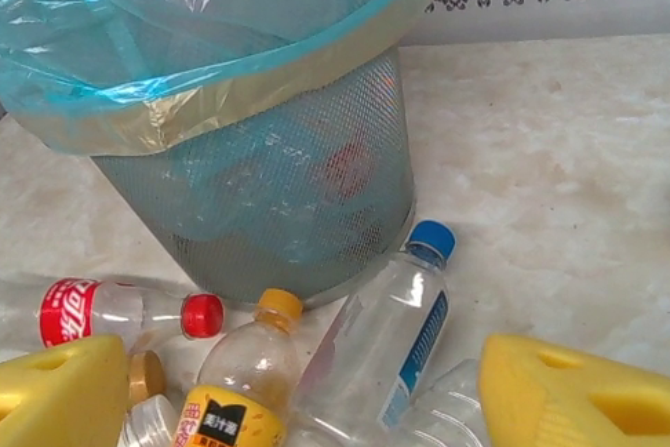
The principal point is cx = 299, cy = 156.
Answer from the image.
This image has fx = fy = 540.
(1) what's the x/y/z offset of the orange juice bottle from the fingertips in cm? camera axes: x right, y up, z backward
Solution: (-3.5, -10.2, -21.0)
